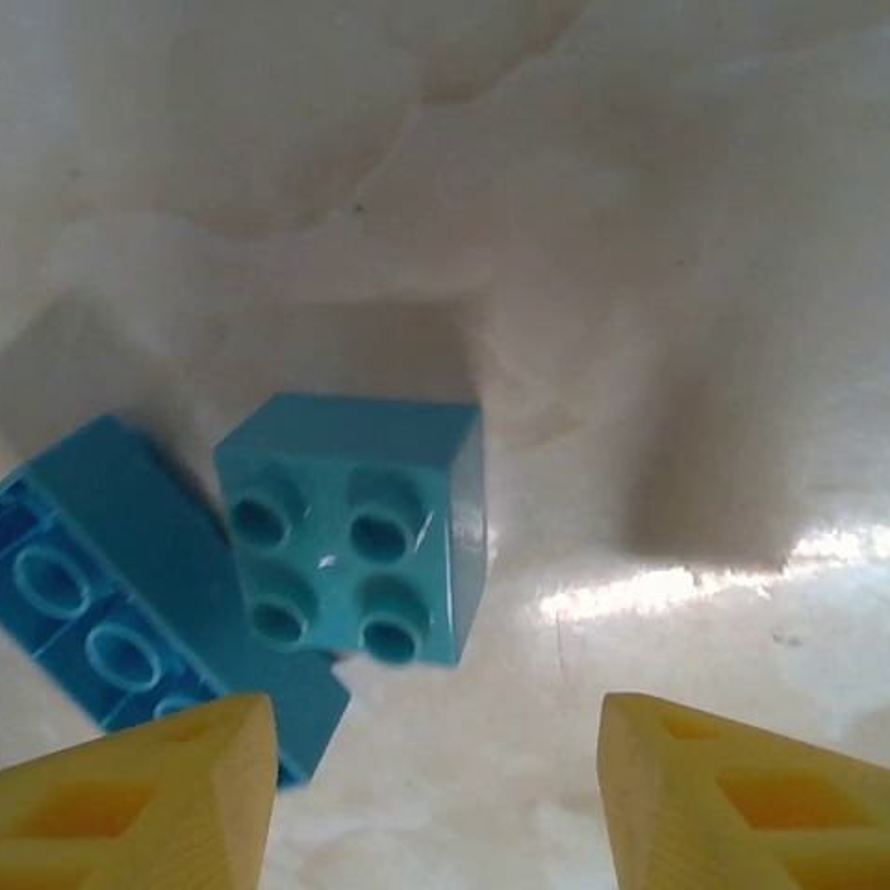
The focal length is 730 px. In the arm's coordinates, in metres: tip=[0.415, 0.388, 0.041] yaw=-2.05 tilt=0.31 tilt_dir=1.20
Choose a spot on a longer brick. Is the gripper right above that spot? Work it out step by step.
Longer brick: at (101, 594)
Where the gripper would land: (475, 629)
Offset right in the picture ≈ -0.056 m
Offset up in the picture ≈ 0.005 m
Picture right, in the arm's axes = (cos(yaw), sin(yaw)) = (cos(-2.05), sin(-2.05)) = (-0.461, -0.887)
Picture up, in the arm's axes = (-sin(yaw), cos(yaw)) = (0.887, -0.461)
Move = offset right × picture right + offset up × picture up = -0.056 × (-0.461, -0.887) + 0.005 × (0.887, -0.461) = (0.030, 0.047) m
Goal = tip + move = (0.415, 0.388) + (0.030, 0.047) = (0.445, 0.435) m
Distance to move = √(0.030² + 0.047²) = 0.056 m
Lined up (within 0.02 m)? 0.056 ≥ 0.02, so no
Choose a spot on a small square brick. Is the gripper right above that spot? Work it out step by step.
Small square brick: at (360, 529)
Where the gripper would land: (475, 629)
Offset right in the picture ≈ -0.012 m
Offset up in the picture ≈ 0.024 m
Picture right, in the arm's axes = (cos(yaw), sin(yaw)) = (cos(-2.05), sin(-2.05)) = (-0.461, -0.887)
Picture up, in the arm's axes = (-sin(yaw), cos(yaw)) = (0.887, -0.461)
Move = offset right × picture right + offset up × picture up = -0.012 × (-0.461, -0.887) + 0.024 × (0.887, -0.461) = (0.027, 0.000) m
Goal = tip + move = (0.415, 0.388) + (0.027, 0.000) = (0.442, 0.388) m
Distance to move = √(0.027² + 0.000²) = 0.027 m
Lined up (within 0.02 m)? 0.027 ≥ 0.02, so no
